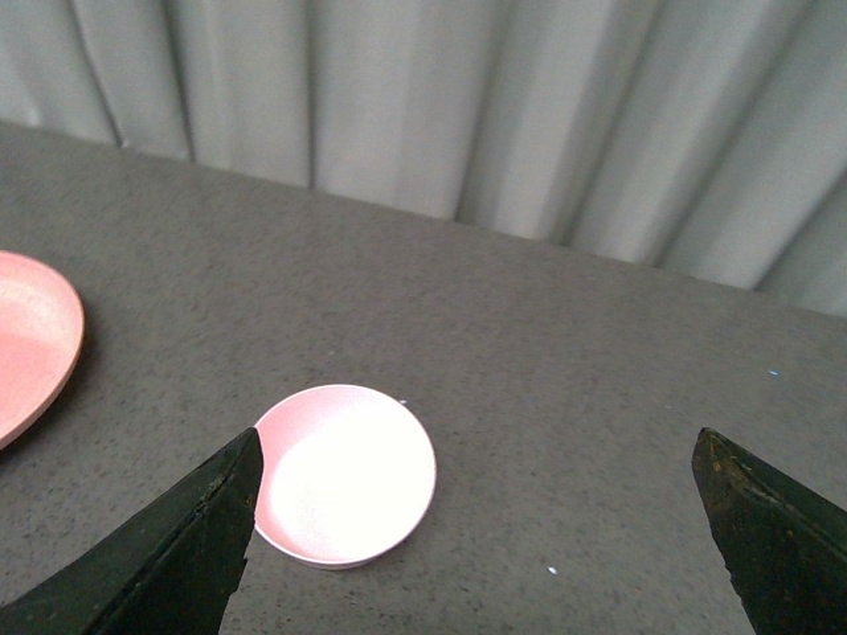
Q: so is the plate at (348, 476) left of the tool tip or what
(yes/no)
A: yes
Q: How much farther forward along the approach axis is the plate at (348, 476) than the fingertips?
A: 19.2 cm
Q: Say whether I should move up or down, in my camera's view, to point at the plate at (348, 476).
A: down
